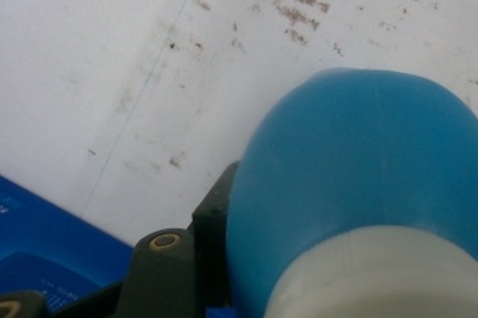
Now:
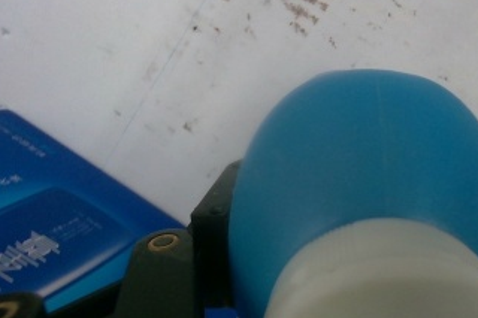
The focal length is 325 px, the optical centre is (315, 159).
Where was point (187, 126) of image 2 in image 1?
[174, 161]
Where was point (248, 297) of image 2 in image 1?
on the gripper
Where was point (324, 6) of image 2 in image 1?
[325, 7]
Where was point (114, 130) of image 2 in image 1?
[90, 172]
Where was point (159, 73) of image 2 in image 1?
[135, 102]
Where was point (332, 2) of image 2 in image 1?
[334, 1]
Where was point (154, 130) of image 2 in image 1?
[136, 168]
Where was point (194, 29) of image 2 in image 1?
[172, 46]
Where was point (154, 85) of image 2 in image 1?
[131, 117]
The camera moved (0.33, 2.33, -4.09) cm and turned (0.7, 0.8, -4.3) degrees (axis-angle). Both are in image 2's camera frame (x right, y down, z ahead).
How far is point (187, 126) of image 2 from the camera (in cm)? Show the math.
Match in image 1: (174, 161)
Lens distortion: small
Corrected for the turn = (174, 161) rotated by (-0.7, -0.8, 4.3) degrees = (169, 154)
Disparity in y = 154 - 126 = 28 px
Pixels from centre = 154 - 159 = -5 px
Depth = (focal length * move down - pixels from centre * move ahead) / disparity = (325 * 2.33 - (-5) * (-4.09)) / 28 = (757.25 - 20.45) / 28 = 736.8 / 28 = 26.3 cm
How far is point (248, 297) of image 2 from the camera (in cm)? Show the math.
Match in image 1: it moves with the camera, so can't triangulate
Depth by eye ≈ 7.1 cm
